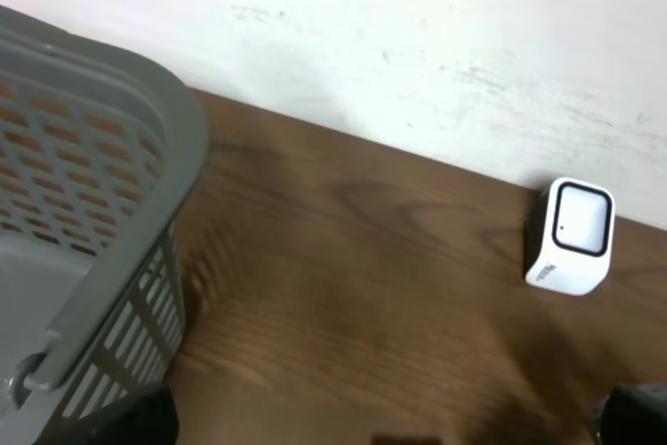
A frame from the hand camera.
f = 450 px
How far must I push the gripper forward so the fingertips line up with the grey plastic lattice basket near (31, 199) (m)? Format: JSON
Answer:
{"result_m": 0.285}
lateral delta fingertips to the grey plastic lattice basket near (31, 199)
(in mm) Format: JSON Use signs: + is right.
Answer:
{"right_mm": -301}
